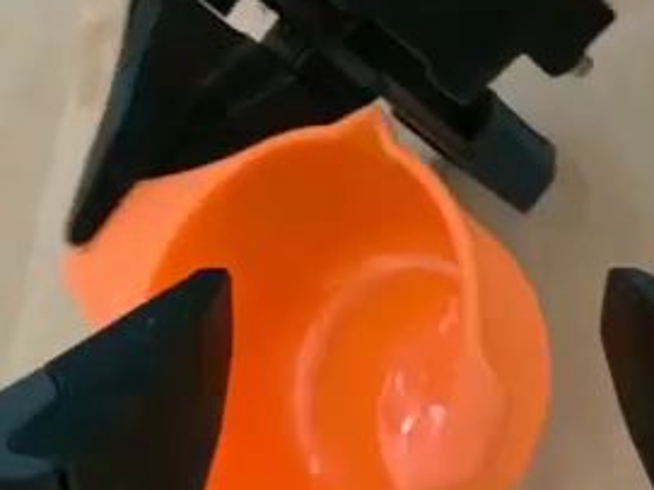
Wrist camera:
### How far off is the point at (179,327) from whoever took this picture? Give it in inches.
About 3.5 inches

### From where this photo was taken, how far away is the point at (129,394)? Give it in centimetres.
About 7.3 centimetres

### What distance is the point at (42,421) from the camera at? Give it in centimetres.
About 6.8 centimetres

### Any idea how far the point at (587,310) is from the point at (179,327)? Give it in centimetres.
About 16.2 centimetres

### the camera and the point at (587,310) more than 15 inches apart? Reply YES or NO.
NO

